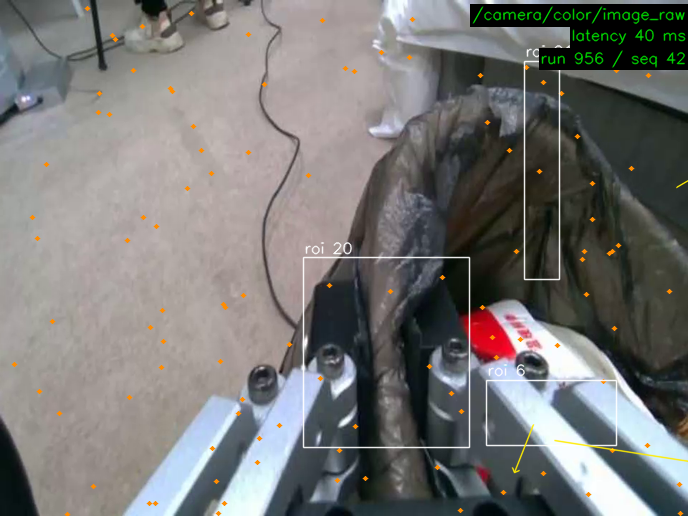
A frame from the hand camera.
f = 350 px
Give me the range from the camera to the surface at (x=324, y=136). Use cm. Approximately 104.1 centimeters
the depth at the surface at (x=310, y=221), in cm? Approximately 83.5 centimeters
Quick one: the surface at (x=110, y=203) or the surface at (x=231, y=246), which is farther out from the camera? The surface at (x=110, y=203)
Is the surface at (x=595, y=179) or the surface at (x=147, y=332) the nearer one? The surface at (x=595, y=179)
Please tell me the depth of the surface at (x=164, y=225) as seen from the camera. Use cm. Approximately 87.2 centimeters
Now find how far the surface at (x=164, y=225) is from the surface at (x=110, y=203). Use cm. Approximately 20.7 centimeters
